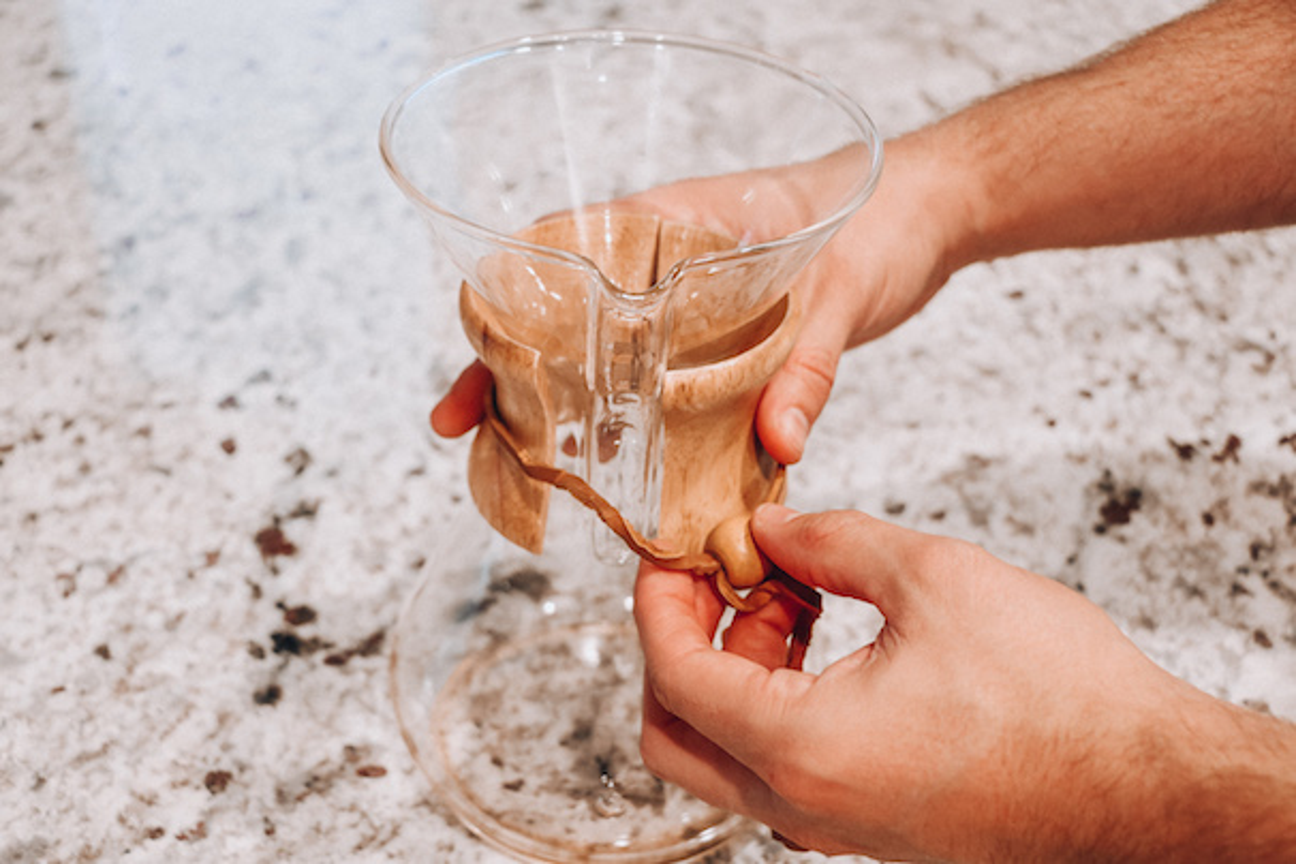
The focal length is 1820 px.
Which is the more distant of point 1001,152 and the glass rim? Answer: Point 1001,152
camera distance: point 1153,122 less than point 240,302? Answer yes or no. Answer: Yes
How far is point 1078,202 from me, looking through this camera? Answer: 604 mm
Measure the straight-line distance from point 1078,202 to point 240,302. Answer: 309 mm
